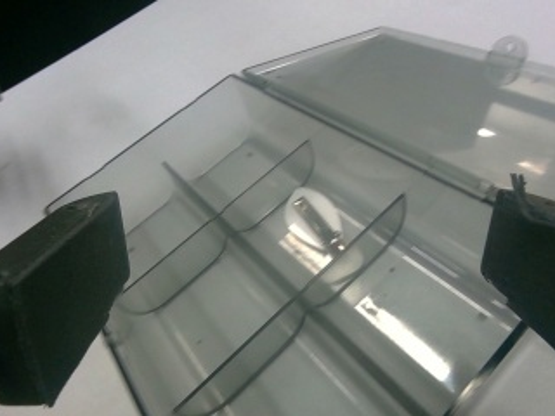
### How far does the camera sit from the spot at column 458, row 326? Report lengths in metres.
0.140 m

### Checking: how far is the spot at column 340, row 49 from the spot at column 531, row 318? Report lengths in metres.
0.247 m

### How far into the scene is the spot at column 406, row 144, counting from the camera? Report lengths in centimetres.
20.4 cm

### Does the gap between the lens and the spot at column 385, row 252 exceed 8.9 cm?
Yes

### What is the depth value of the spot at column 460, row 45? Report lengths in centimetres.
24.3 cm

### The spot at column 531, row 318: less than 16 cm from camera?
Yes

